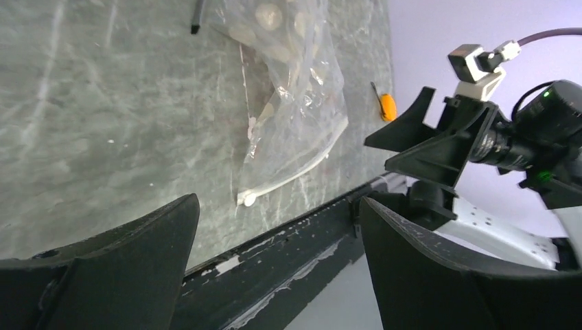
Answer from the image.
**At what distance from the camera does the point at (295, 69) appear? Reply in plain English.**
Around 40.9 cm.

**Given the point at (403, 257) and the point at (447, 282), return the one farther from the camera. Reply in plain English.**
The point at (403, 257), I'd say.

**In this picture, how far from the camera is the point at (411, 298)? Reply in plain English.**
It's about 8.4 cm away.

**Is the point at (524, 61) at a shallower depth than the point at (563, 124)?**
no

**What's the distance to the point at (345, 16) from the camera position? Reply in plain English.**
The depth is 55.2 cm.

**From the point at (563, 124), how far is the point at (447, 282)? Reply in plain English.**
They're about 37.1 cm apart.

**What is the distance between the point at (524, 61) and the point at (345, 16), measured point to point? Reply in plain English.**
About 43.5 cm.

